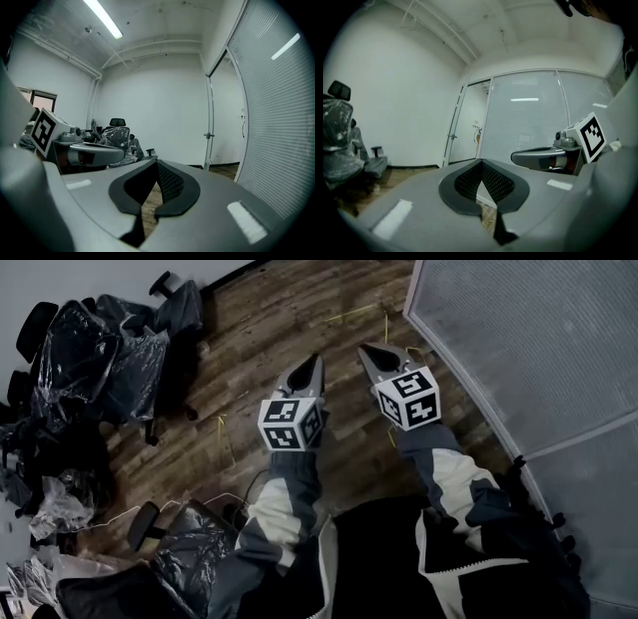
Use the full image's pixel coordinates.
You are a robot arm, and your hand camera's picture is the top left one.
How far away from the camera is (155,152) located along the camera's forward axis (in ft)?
5.794

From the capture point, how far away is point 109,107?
2.087 meters

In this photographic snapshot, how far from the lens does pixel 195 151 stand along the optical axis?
5.157 ft

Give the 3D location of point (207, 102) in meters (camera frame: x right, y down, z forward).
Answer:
(1.170, -0.546, 1.544)

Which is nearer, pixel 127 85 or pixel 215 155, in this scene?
pixel 215 155

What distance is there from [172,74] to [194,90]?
2.442 ft

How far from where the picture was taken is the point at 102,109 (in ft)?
7.011

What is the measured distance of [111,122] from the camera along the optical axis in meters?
1.314

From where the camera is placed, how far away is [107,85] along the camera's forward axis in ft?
7.102

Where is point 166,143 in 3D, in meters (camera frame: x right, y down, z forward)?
(0.206, 0.440, 1.724)

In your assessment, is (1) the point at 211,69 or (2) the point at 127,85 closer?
(1) the point at 211,69

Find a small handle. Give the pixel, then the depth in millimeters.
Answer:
(210, 135), 741 millimeters

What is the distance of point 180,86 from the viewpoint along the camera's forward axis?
1.697m

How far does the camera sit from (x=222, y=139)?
4.238 ft

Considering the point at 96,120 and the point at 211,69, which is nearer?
the point at 211,69

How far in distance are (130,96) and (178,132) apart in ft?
5.278

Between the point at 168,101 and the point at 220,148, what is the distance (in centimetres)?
164.3

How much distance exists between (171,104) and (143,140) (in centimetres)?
112.9
